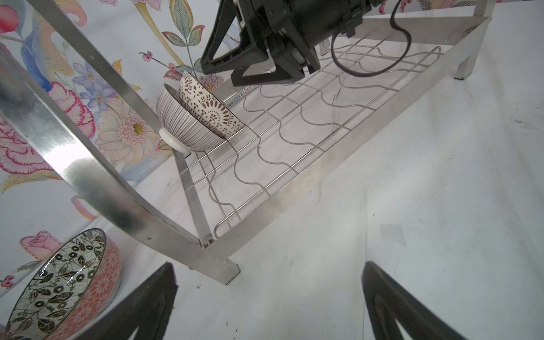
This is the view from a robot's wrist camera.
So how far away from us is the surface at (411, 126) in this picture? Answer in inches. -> 9.4 inches
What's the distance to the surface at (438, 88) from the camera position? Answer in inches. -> 10.2 inches
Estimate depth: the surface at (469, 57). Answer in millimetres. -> 233 millimetres
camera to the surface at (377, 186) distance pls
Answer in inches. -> 8.2 inches
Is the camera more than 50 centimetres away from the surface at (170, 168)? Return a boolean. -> False
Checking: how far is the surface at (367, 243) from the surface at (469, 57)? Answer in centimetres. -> 25.1 centimetres
